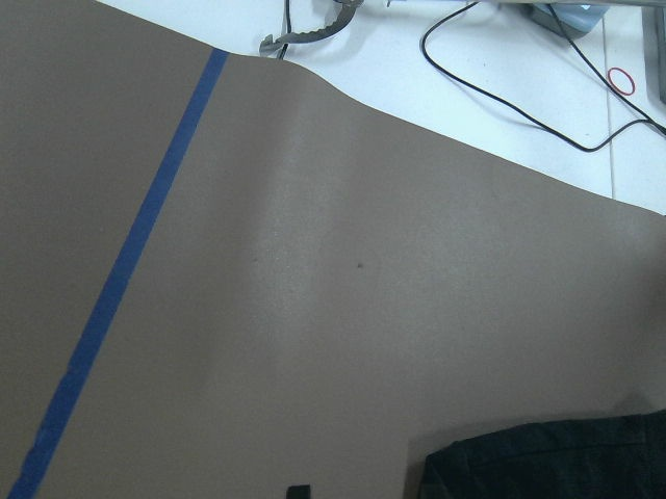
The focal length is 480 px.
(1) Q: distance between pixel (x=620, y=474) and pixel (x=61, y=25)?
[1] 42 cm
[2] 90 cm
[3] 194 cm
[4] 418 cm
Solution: 1
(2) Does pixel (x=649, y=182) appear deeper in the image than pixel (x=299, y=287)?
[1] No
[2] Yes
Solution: 2
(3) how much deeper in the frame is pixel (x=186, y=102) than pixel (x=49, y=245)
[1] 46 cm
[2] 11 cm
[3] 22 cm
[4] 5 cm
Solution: 4
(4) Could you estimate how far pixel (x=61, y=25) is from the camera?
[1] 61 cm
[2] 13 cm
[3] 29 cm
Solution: 3
